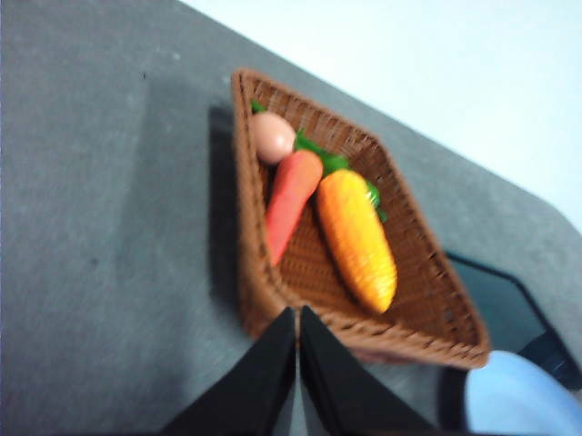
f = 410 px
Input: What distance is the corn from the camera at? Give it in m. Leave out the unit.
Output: 0.338
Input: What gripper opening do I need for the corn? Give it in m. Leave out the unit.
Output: 0.046
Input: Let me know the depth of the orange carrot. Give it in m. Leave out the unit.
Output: 0.354
